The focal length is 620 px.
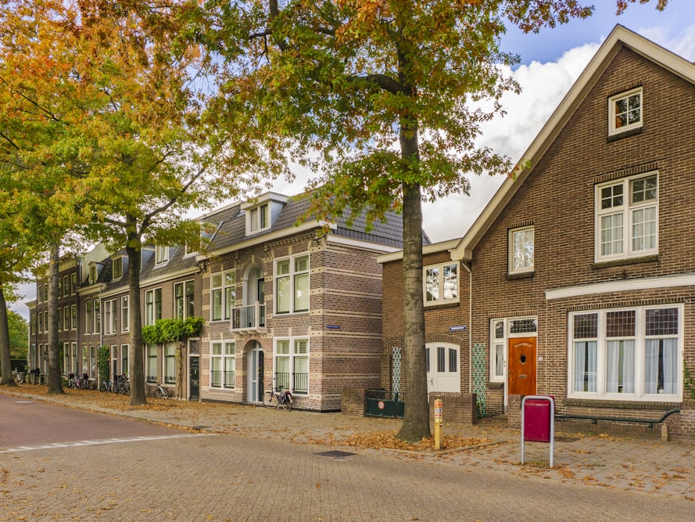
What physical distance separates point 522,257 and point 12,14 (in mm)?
20789

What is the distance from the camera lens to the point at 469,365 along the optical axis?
19.7m

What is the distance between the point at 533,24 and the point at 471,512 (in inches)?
386

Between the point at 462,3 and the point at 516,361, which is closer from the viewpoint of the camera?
the point at 462,3

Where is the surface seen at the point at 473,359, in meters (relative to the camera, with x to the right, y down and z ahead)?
(3.94, 3.09, 19.59)

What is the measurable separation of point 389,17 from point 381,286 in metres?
14.2

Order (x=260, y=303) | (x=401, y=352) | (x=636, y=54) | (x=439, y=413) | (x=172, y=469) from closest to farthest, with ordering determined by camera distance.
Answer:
(x=172, y=469), (x=439, y=413), (x=636, y=54), (x=401, y=352), (x=260, y=303)

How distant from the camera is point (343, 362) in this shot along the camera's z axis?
23.7m

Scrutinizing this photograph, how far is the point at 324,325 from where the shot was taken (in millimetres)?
23094

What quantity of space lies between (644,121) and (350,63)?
7.47 meters

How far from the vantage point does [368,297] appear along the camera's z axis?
81.7 ft

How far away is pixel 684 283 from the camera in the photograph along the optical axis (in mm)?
14352

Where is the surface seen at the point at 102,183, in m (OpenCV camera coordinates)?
(-8.49, -2.68, 21.29)

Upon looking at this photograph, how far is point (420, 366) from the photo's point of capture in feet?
45.5

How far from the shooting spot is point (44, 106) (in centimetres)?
2335

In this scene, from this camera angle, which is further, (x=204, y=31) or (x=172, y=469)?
(x=204, y=31)

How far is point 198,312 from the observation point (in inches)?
1191

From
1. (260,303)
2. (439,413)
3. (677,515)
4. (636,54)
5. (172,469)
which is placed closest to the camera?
(677,515)

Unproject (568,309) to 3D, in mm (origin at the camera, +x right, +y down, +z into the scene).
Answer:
(5868, 1287, 16658)

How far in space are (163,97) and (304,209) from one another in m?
11.0

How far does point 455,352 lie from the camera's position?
20536mm

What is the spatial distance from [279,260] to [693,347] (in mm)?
15509

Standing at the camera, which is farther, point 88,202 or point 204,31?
point 88,202
